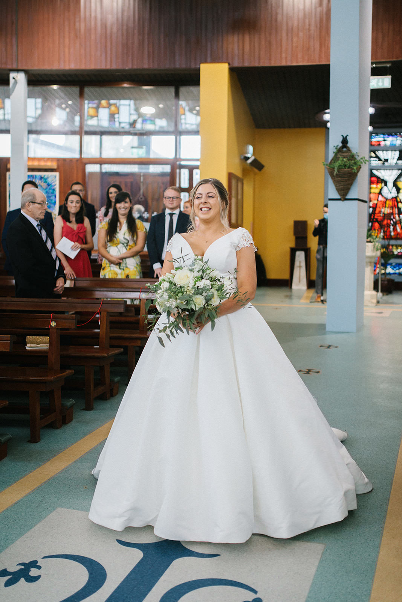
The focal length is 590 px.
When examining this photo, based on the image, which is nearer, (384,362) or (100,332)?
(100,332)

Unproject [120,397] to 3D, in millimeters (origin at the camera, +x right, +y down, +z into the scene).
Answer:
(-656, 783, 4785)

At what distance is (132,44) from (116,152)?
218 cm

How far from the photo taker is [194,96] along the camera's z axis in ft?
40.3

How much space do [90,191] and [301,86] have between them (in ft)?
16.6

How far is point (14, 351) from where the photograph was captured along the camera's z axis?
432 centimetres

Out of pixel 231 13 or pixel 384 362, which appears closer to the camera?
pixel 384 362

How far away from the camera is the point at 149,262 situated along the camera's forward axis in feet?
34.6

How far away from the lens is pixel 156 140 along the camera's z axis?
12.5 metres

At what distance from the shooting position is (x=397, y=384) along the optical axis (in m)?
5.16

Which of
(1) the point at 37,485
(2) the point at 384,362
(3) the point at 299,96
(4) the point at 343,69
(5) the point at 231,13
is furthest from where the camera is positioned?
(3) the point at 299,96

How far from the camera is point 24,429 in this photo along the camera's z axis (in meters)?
3.89

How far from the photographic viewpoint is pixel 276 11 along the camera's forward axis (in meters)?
11.1

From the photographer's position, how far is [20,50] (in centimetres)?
1175

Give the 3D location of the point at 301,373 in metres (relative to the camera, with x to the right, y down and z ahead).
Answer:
(0.94, 0.68, 5.52)

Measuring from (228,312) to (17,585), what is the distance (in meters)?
1.37

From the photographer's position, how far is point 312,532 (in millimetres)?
2488

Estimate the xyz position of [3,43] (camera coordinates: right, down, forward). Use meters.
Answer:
(-3.96, -5.17, 11.77)

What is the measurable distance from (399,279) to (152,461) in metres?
14.2

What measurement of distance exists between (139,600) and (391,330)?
275 inches

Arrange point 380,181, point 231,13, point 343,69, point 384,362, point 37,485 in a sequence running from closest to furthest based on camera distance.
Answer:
1. point 37,485
2. point 384,362
3. point 343,69
4. point 231,13
5. point 380,181

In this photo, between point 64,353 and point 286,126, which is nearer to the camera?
point 64,353

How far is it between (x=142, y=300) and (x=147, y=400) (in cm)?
246
